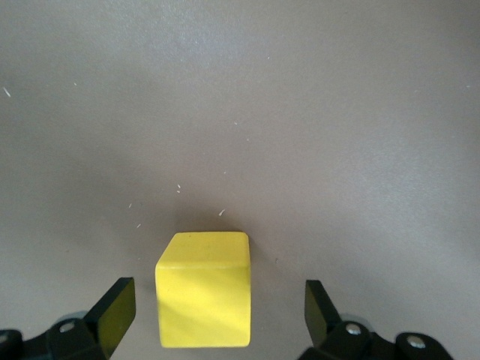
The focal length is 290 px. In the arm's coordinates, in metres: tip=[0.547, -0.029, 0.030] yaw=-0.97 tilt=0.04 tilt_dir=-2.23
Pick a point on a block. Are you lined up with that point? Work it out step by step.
Block: pixel (202, 289)
Where the gripper would land: (222, 286)
Error right in the picture ≈ -0.009 m
Error up in the picture ≈ 0.008 m
Picture right, in the arm's axes = (cos(yaw), sin(yaw)) = (cos(-0.97), sin(-0.97)) = (0.565, -0.825)
Picture up, in the arm's axes = (-sin(yaw), cos(yaw)) = (0.825, 0.565)
Move = error right × picture right + error up × picture up = -0.009 × (0.565, -0.825) + 0.008 × (0.825, 0.565) = (0.002, 0.012) m
New position = tip + move = (0.547, -0.029) + (0.002, 0.012) = (0.549, -0.017) m
Length of the move = √(0.002² + 0.012²) = 0.012 m
Lined up (within 0.02 m)? 0.012 < 0.02, so yes
